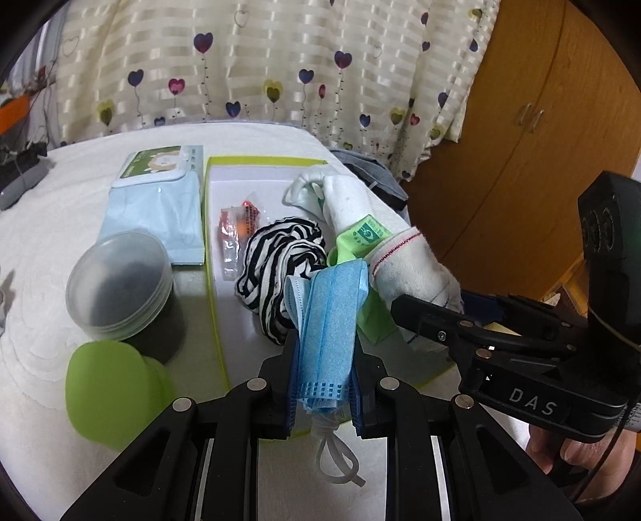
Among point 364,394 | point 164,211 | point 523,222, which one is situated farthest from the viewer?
point 523,222

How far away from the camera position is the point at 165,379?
96 mm

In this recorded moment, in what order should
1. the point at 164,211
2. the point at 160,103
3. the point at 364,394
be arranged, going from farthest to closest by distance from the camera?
the point at 160,103
the point at 164,211
the point at 364,394

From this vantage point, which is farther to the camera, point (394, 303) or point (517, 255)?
point (517, 255)

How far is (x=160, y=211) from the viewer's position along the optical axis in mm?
141

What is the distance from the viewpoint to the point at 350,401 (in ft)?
0.27

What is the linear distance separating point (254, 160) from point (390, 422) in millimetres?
289

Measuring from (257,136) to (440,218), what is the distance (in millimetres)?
799

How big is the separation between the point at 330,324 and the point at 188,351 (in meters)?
0.10

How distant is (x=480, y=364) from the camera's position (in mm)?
70

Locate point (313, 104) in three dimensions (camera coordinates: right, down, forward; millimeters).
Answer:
(-22, -518, 638)

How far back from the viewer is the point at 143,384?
7.2cm

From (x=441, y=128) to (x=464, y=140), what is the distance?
10.2 cm

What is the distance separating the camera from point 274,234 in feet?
0.59

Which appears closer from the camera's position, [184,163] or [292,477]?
[292,477]

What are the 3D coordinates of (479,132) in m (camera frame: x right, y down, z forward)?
(0.585, -0.513, 0.658)

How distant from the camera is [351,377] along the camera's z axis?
90mm

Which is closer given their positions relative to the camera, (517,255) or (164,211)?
(164,211)

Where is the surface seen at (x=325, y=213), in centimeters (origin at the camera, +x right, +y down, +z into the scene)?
(0.5, -5.4, 22.2)

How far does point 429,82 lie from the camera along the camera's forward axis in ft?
2.03

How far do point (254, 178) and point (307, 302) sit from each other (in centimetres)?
22.2

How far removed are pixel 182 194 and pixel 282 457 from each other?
0.601 ft

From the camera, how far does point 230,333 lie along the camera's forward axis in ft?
0.51
